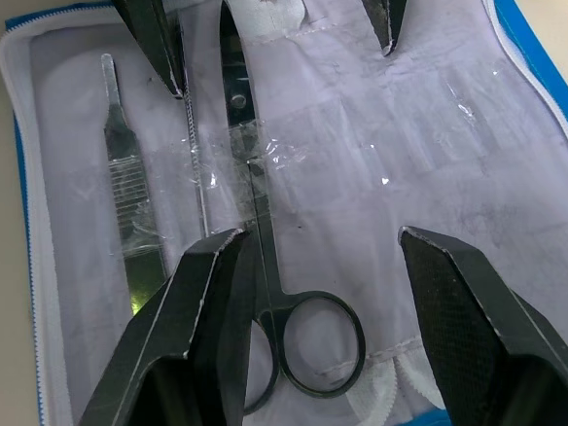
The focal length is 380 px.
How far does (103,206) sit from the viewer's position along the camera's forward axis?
11.4 cm

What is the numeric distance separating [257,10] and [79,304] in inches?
4.56

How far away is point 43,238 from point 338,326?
0.09m

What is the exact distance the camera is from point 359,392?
0.10 meters

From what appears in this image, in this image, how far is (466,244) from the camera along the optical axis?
78mm

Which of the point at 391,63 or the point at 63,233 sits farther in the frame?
the point at 391,63

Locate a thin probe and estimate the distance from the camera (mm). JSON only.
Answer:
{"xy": [199, 179], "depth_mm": 117}

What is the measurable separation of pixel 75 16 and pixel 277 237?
0.355ft

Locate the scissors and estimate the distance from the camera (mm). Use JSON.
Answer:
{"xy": [266, 266], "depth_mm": 109}

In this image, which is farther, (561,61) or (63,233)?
(561,61)

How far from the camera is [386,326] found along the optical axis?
0.10 m

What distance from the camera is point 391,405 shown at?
99mm

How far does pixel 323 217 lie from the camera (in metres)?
0.11

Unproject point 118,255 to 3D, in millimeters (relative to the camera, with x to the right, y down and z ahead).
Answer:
(-47, 12, 109)

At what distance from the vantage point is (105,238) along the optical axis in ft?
0.36

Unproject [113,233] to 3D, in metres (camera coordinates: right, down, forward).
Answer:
(-0.050, 0.006, 0.111)

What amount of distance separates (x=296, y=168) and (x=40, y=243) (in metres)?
0.08

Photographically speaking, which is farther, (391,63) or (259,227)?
(391,63)

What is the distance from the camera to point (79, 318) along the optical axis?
4.06 inches
